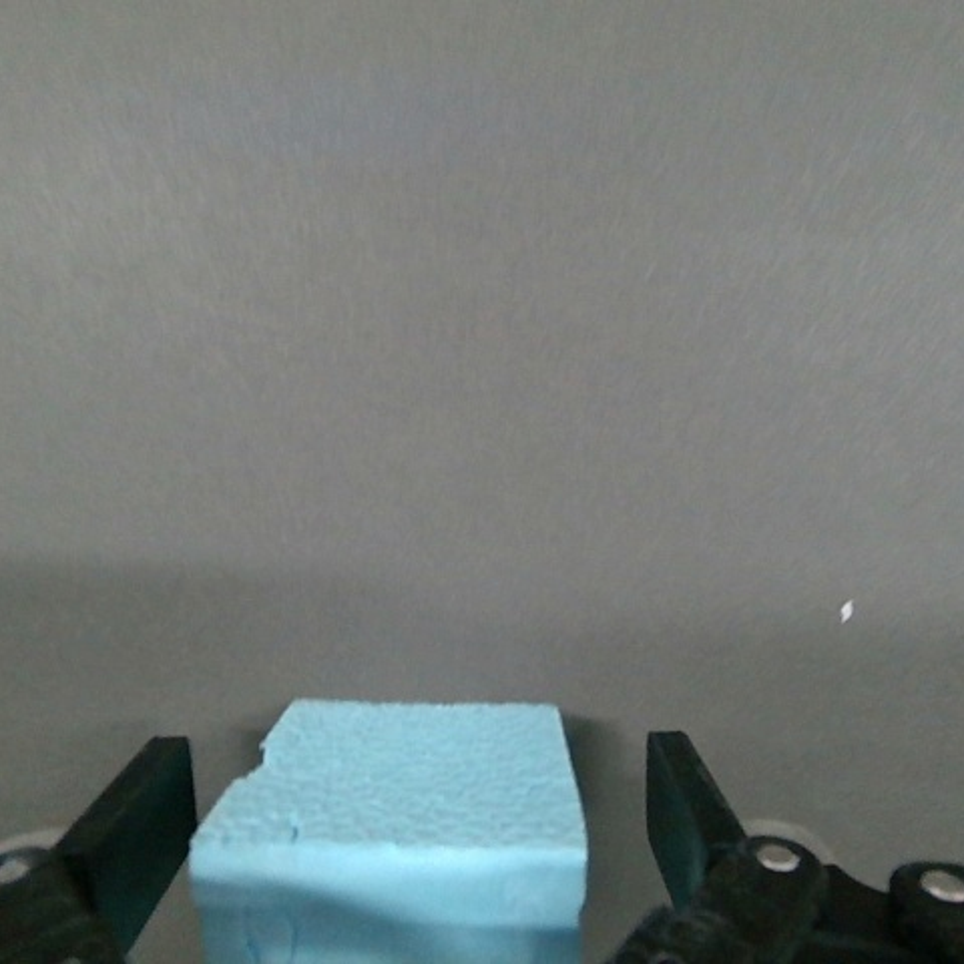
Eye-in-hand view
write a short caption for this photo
a light blue foam-like block sits between the open fingers of a black gripper.
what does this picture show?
it shows a close view of a pale blue block on a grey surface, with a dark gripper's fingers open on either side of it.
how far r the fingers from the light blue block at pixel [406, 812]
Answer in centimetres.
4
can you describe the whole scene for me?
a light blue block with a textured top and a chipped edge sits on a plain grey surface, between two black gripper fingers. a tiny white speck lies off to the right, and the rest of the surface is empty.
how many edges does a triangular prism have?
a triangular prism has nine edges.
